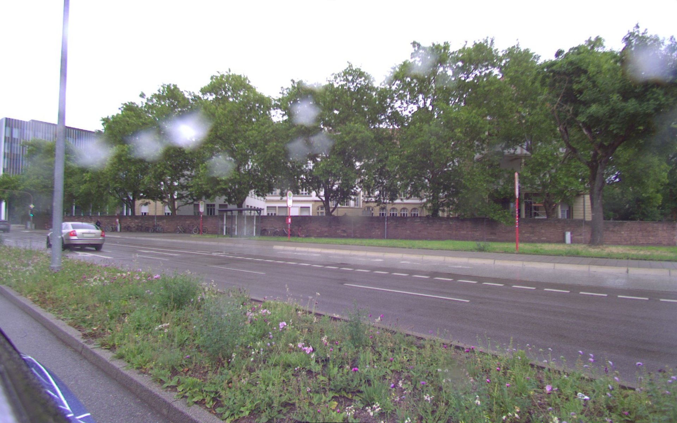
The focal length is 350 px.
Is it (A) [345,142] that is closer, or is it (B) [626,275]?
(B) [626,275]

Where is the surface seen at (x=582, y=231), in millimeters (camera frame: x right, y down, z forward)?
(23830, 1985, 33676)

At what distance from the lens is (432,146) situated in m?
28.1

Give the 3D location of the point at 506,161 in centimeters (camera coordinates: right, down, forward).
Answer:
(2327, -635, 4711)

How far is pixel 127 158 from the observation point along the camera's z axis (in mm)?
36341

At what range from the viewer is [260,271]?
1125 centimetres

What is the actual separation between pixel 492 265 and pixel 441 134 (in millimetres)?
17211

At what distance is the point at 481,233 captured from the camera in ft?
113

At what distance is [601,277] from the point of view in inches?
452

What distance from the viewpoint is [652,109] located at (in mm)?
14163

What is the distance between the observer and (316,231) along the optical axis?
3768 centimetres

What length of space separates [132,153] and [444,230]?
1307 inches

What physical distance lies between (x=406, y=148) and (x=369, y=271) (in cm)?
2204

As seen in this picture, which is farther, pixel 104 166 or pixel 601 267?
pixel 104 166

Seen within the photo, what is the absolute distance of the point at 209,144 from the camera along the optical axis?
3813 centimetres

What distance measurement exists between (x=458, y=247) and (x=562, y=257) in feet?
15.4

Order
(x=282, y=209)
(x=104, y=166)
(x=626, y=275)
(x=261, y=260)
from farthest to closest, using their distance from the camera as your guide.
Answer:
(x=282, y=209)
(x=104, y=166)
(x=261, y=260)
(x=626, y=275)

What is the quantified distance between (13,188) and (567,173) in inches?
2937

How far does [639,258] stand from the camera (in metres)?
13.1

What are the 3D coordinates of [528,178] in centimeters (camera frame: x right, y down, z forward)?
(1668, -268, 3007)

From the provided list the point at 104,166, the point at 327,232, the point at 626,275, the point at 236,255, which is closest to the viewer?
the point at 626,275

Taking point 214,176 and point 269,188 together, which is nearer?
point 214,176

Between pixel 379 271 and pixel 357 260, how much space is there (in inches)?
149
